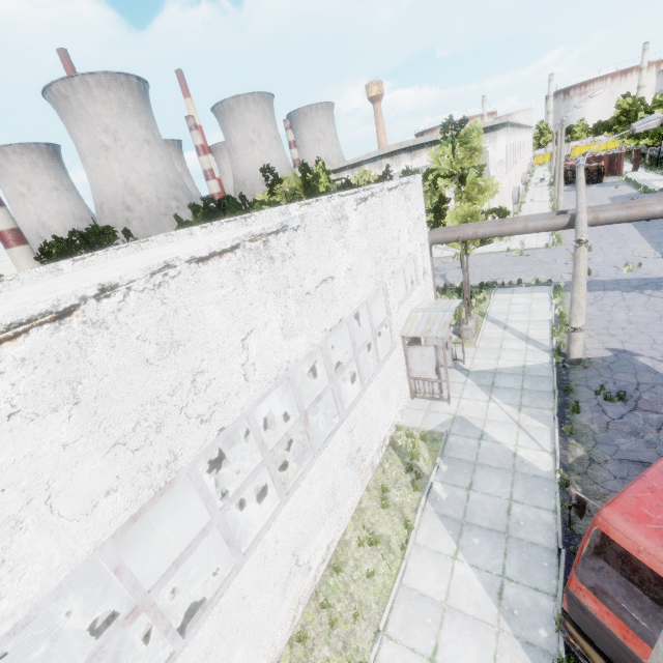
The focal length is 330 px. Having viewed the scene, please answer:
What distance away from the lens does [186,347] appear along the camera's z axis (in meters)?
4.86

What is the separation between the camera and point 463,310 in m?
19.7

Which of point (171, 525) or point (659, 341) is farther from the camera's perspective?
point (659, 341)

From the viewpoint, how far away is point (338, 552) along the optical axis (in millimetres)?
8477

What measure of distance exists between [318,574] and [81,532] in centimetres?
604

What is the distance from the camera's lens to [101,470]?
13.0 feet

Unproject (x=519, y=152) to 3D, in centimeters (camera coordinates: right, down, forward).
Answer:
(2696, -2562, 4753)

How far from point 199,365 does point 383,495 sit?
23.1 ft

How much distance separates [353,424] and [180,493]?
6.02 metres

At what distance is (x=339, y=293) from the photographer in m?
8.45

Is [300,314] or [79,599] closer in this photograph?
[300,314]

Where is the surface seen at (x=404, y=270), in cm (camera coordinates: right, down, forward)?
(275, -228, 1248)

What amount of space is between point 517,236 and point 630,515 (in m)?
32.8

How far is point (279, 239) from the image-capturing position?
21.3 feet

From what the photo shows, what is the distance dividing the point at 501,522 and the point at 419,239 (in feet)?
33.3

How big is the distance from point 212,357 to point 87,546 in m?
2.68

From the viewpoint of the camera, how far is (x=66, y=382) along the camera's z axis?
3643 mm

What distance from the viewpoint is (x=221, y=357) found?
5387 millimetres

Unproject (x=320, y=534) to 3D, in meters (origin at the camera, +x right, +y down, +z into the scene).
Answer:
(-0.26, 4.89, 8.00)

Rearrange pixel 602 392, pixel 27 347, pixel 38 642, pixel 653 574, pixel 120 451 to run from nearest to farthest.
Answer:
pixel 27 347 < pixel 120 451 < pixel 653 574 < pixel 38 642 < pixel 602 392

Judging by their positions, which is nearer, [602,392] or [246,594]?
[246,594]

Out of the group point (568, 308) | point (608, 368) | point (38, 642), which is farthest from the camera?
point (568, 308)

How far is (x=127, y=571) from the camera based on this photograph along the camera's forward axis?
168 inches
